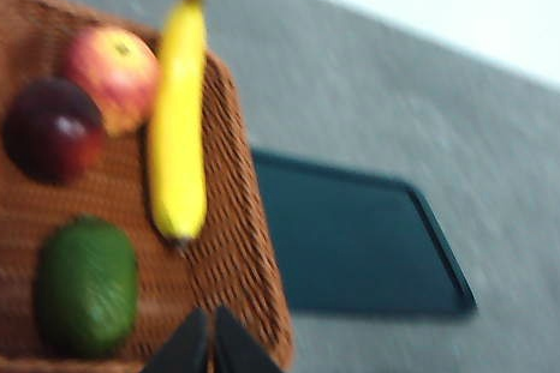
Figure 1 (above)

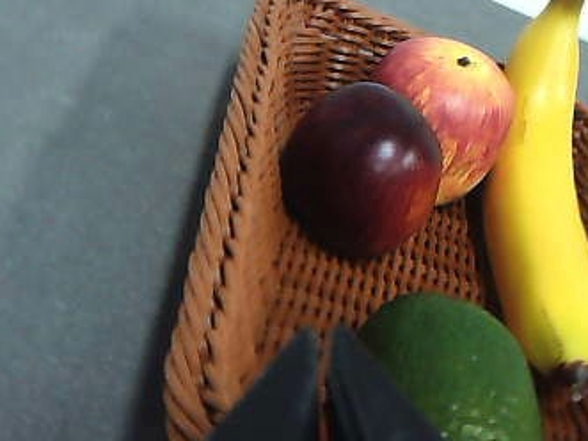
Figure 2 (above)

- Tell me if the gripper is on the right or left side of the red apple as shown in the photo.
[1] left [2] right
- [1] left
